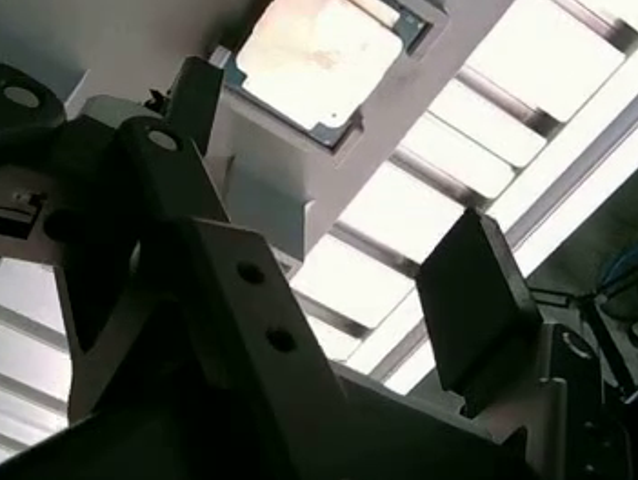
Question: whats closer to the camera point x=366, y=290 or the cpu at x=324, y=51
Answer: cpu at x=324, y=51

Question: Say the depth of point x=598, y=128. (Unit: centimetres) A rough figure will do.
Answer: 27

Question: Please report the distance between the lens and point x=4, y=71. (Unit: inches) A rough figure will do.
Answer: 4

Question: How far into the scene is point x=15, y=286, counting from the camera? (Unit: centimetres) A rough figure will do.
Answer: 31

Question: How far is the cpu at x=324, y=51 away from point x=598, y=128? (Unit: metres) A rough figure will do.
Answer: 0.11

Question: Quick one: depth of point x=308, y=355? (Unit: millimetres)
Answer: 79

